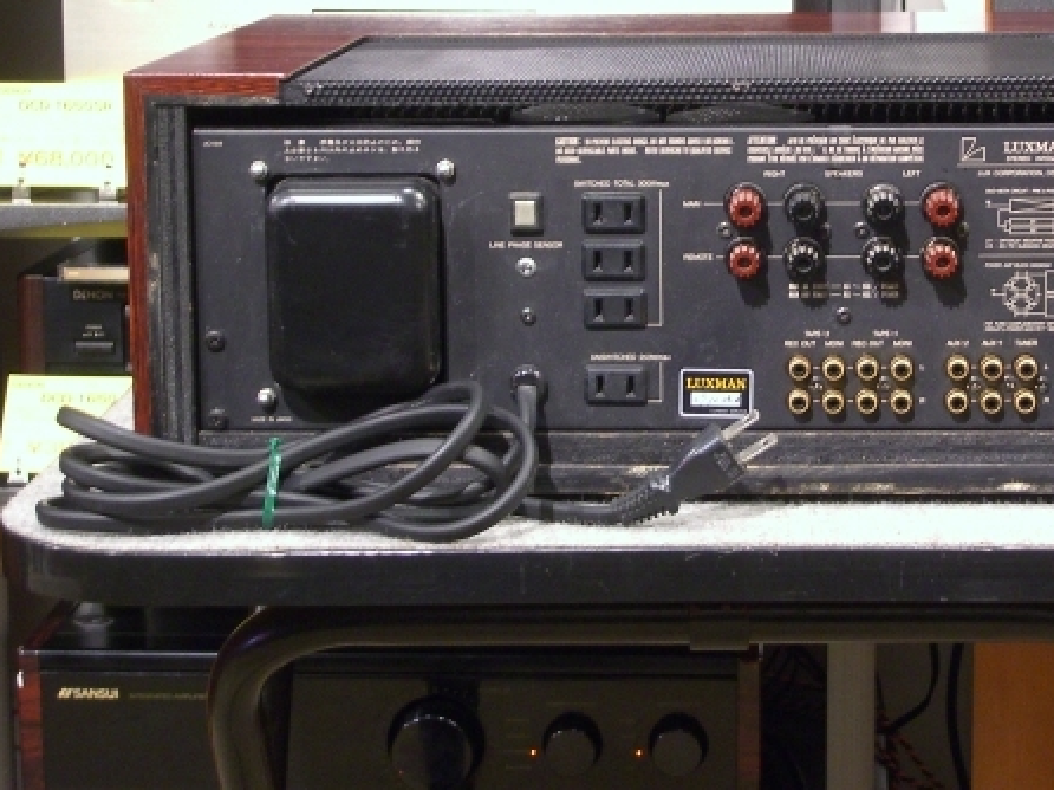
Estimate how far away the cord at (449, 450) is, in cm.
122.2
